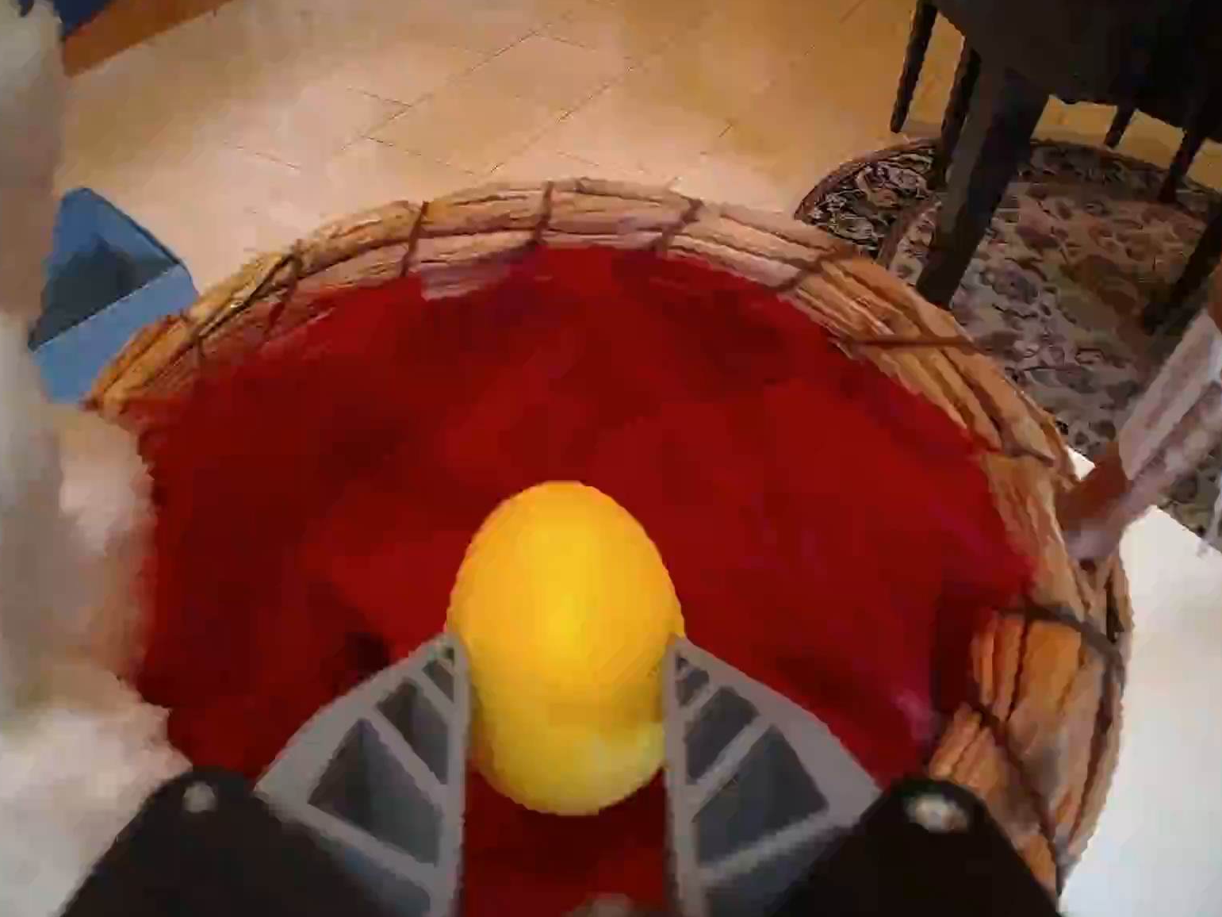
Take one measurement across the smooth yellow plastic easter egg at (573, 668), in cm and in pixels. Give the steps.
Actual size ≈ 5.5 cm
Edges: (536, 485), (602, 810)
Size in the image = √((602 − 536)² + (810 − 485)²) = 332 px
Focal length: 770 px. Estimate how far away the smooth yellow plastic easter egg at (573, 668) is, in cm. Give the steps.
Distance from the camera = focal length × actual size ÷ size in the image = 770 × 5.5 ÷ 332 = 12.8 cm
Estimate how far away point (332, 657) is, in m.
0.15
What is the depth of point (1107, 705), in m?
0.13
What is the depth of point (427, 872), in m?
0.07
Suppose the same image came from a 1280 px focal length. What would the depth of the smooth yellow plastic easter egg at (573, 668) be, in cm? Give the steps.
Distance from the camera = focal length × actual size ÷ size in the image = 1280 × 5.5 ÷ 332 = 21.2 cm
